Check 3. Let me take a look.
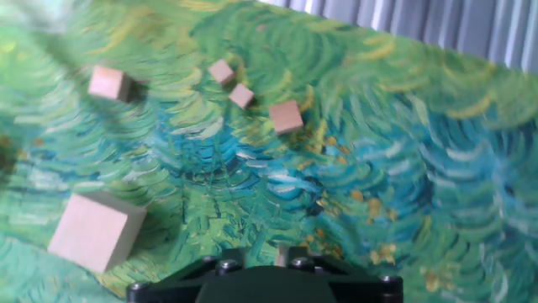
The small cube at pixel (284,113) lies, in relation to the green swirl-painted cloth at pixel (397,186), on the left side of it in the image.
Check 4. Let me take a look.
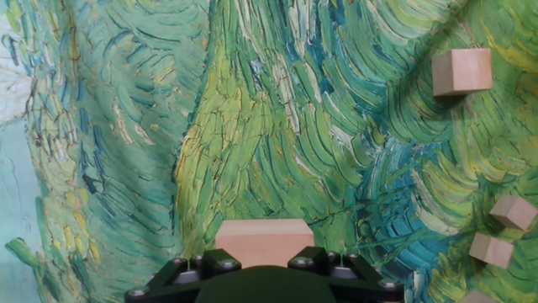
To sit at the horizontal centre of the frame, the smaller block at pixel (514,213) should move left.
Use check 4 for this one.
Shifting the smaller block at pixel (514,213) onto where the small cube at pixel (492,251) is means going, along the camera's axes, 1.9cm to the left, 2.9cm down and 0.2cm back.
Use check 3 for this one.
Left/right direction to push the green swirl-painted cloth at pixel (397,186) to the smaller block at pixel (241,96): left.
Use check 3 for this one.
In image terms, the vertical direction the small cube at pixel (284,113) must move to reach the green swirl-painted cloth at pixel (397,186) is down.
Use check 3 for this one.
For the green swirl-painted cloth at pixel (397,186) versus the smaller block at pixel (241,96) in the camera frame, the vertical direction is down.
